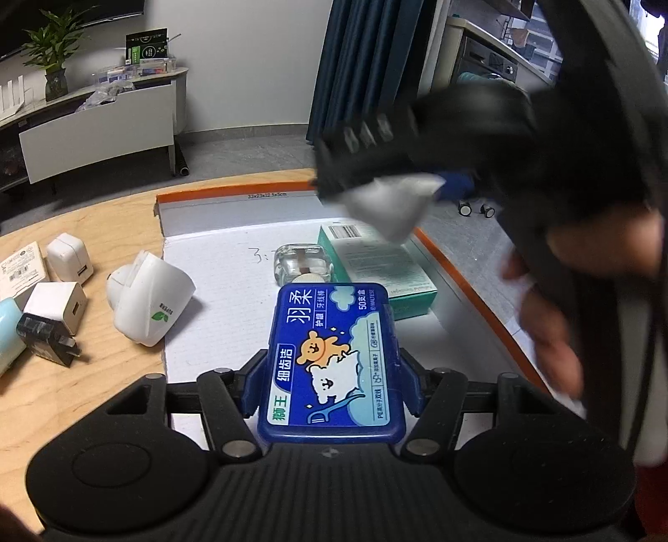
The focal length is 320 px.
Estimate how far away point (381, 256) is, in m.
0.263
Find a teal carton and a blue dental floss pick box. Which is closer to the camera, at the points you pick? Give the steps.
Teal carton: at (363, 257), depth ≈ 25.7 cm
Blue dental floss pick box: at (332, 385), depth ≈ 12.1 cm
Compare the depths: 12.1 < 25.7
Closer to the camera: blue dental floss pick box
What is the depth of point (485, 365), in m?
0.219
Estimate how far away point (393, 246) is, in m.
0.276
